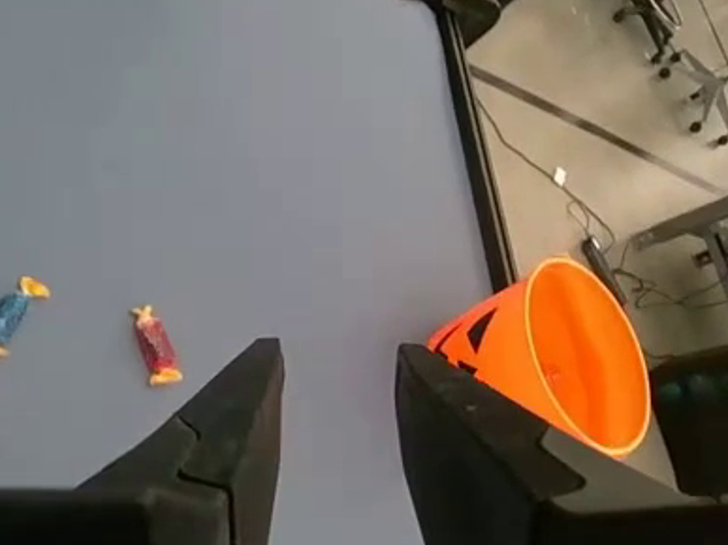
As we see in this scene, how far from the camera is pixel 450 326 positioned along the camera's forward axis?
20.76 inches

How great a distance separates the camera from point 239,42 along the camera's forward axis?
51.6 centimetres

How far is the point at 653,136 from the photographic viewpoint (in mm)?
3601

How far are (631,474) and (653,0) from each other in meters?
4.72

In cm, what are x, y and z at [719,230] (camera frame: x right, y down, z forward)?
(153.1, -18.7, 284.2)

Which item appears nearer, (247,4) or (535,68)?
(247,4)

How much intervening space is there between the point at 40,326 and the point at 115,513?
1.129ft

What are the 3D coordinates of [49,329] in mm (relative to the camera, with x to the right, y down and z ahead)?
(-183, 34, 334)

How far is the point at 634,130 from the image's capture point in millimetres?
3451

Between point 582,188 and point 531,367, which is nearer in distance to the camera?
point 531,367

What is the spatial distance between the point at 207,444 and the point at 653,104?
13.887 ft

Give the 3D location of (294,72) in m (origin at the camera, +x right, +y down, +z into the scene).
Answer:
(-0.064, -0.183, 0.548)

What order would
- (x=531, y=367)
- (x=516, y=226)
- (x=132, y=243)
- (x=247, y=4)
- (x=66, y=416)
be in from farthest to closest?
1. (x=516, y=226)
2. (x=247, y=4)
3. (x=531, y=367)
4. (x=132, y=243)
5. (x=66, y=416)

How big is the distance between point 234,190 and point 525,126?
2431mm

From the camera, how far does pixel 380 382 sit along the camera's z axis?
1.595 feet

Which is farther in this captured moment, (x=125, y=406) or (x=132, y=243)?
(x=132, y=243)

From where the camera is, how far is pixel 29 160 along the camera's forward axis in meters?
0.36

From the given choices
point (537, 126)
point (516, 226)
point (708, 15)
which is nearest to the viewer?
point (516, 226)

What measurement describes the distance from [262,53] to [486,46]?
2429 mm

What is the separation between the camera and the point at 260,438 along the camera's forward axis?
73mm

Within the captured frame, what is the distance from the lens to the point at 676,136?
12.514 feet

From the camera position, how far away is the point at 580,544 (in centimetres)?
5.5

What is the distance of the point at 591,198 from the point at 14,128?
275.2cm
